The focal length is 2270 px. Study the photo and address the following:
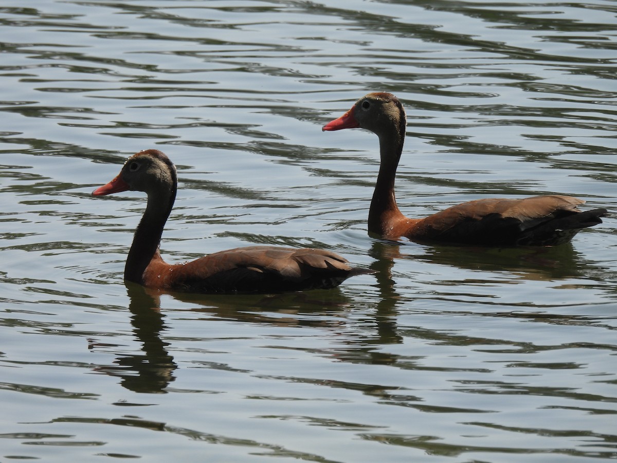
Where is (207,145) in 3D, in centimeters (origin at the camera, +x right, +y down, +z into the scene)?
(-124, -105, 2778)

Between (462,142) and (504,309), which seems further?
(462,142)

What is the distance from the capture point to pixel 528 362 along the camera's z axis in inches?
547

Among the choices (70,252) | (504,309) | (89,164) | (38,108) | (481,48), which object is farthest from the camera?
(481,48)

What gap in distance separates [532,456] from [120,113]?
1936 cm

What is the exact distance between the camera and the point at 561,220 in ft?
63.7

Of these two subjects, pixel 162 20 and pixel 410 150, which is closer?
pixel 410 150

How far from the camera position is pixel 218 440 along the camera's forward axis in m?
12.0

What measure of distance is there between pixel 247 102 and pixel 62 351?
17166 millimetres

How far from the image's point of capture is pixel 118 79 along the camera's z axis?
111 ft

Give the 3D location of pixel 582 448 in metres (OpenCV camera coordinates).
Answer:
(1.40, 1.11, 11.57)

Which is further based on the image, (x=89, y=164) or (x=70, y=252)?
(x=89, y=164)

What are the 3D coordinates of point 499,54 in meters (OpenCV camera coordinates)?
(3.01, -2.79, 35.75)

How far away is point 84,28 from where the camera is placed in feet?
130

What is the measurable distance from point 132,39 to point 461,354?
2419 cm

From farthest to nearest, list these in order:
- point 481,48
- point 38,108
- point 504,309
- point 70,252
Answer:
point 481,48, point 38,108, point 70,252, point 504,309

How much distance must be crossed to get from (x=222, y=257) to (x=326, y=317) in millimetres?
1453

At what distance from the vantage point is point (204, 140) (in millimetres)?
28172

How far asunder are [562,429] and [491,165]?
45.0 feet

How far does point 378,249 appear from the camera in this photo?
20.5 meters

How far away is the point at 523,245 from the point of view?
782 inches

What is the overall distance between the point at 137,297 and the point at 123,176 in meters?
1.63

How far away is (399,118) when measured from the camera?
22.5 meters
